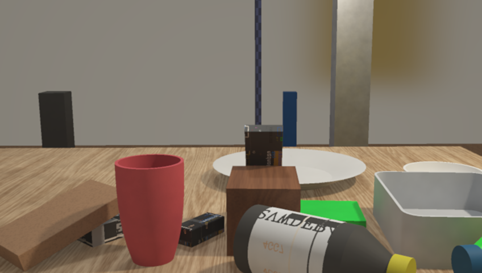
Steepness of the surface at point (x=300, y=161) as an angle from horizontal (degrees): 21 deg
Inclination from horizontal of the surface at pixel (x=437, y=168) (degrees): 67 deg
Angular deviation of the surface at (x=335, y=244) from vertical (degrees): 47 deg
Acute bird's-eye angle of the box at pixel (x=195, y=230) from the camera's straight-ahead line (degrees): 36 deg
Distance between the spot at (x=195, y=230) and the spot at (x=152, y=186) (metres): 0.09 metres
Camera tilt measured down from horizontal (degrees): 10 deg
